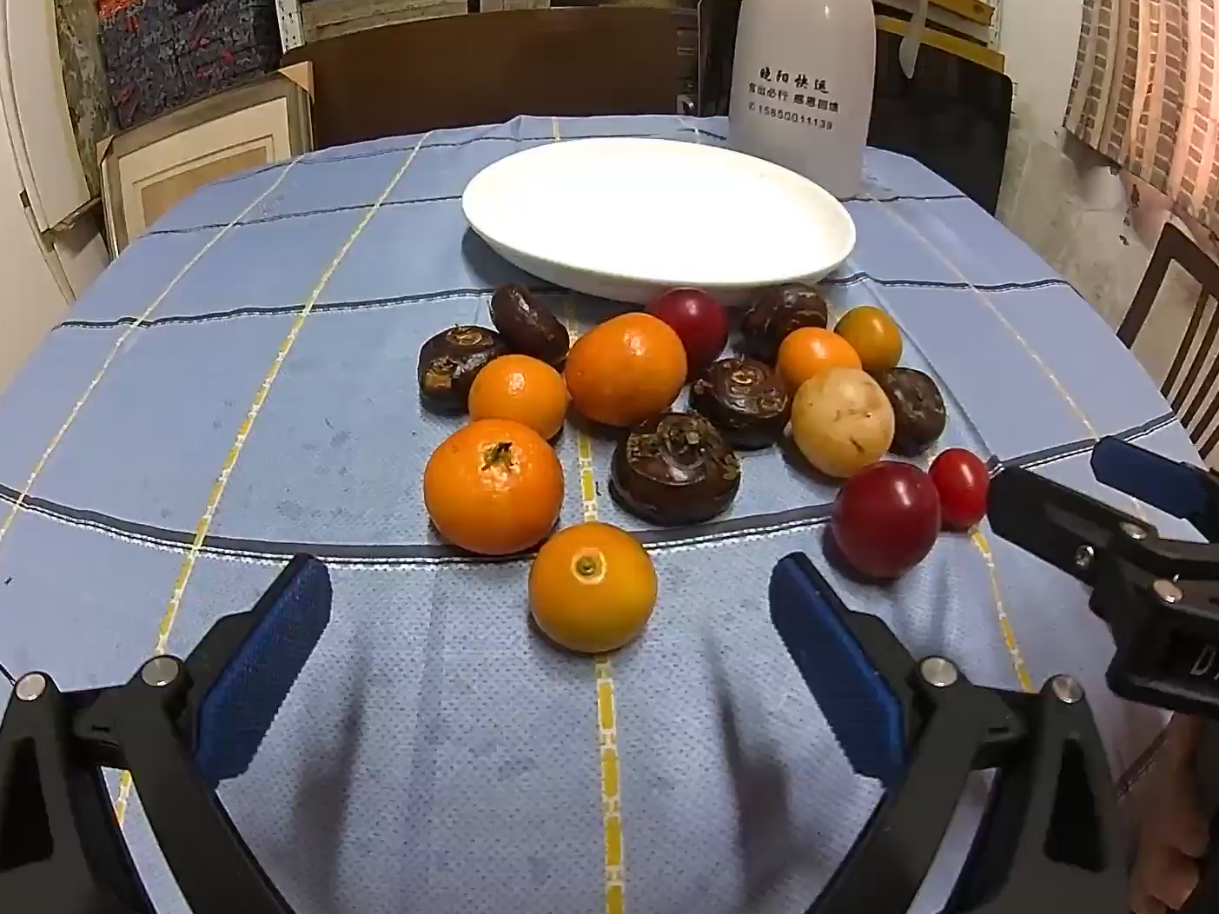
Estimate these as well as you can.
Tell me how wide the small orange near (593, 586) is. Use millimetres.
Approx. 35 millimetres.
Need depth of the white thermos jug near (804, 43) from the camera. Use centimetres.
Approx. 32.9 centimetres.
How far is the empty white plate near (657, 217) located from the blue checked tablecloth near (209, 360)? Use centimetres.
Approx. 30.9 centimetres.
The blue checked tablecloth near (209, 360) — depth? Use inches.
Approx. 10.5 inches.
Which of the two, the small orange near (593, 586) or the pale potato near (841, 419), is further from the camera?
The pale potato.
